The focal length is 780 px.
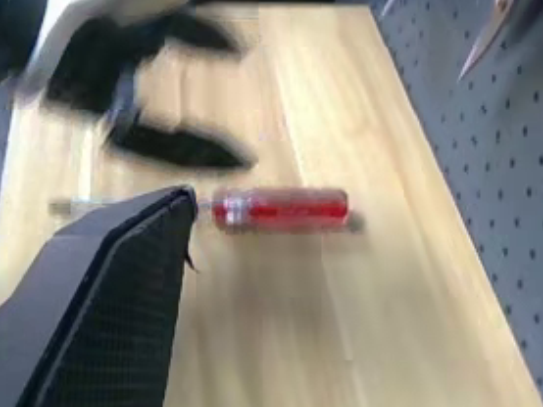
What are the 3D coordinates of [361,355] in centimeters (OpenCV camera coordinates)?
(5.0, 8.2, 42.4)

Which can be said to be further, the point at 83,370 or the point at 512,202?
the point at 512,202

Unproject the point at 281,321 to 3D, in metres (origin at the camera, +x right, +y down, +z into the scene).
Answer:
(0.007, 0.065, 0.438)

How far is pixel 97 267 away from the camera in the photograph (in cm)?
8.1

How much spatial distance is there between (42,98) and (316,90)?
27.5 cm

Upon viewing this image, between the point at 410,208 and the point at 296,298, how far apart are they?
108 millimetres

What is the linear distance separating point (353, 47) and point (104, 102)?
1.054ft

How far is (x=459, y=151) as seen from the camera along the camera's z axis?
0.494 meters

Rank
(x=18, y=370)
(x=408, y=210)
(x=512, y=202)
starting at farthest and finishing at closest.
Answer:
1. (x=408, y=210)
2. (x=512, y=202)
3. (x=18, y=370)

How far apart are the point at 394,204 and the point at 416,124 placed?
92 millimetres

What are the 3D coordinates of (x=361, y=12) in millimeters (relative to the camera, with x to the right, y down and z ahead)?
(82, -173, 685)

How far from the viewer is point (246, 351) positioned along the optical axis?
1.390ft

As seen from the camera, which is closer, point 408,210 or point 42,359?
point 42,359

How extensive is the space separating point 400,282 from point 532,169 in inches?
4.37

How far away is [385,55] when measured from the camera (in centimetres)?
63.9

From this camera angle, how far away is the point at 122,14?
33.1cm

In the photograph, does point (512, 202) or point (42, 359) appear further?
point (512, 202)

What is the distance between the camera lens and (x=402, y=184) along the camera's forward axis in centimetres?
52.3

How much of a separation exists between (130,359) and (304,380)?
33.8 centimetres

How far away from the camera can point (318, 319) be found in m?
0.440

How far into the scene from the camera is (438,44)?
1.708ft

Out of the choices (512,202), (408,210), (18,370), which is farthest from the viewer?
(408,210)

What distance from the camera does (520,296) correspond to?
0.422 meters
